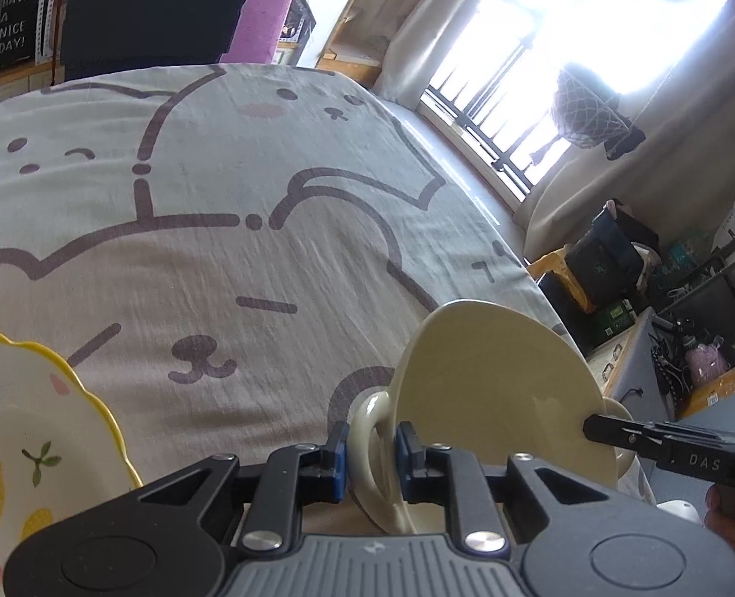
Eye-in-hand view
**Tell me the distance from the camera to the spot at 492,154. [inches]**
90.6 inches

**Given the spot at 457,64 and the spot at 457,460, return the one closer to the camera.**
the spot at 457,460

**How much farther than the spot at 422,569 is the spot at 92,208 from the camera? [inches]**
5.8 inches

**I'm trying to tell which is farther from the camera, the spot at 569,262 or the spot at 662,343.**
the spot at 569,262

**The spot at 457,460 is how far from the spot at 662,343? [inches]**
54.1 inches

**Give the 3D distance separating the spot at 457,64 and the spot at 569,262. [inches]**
67.6 inches

